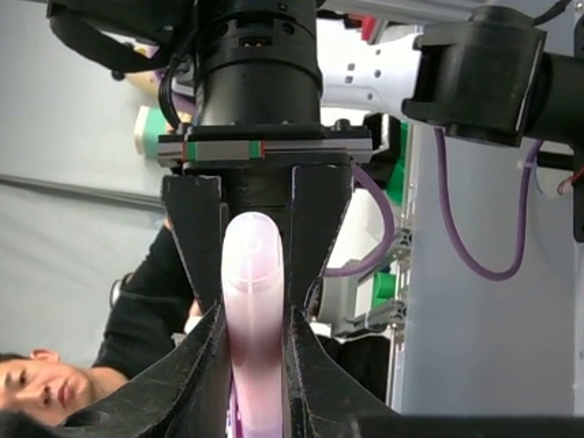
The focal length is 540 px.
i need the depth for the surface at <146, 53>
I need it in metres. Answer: 0.260 m
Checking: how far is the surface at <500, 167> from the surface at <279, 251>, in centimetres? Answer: 52.2 cm
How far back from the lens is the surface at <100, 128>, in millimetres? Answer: 2680 mm
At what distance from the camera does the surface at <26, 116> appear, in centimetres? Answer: 268.3 cm
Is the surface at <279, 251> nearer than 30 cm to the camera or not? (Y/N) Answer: Y
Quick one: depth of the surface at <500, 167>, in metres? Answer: 0.594 m
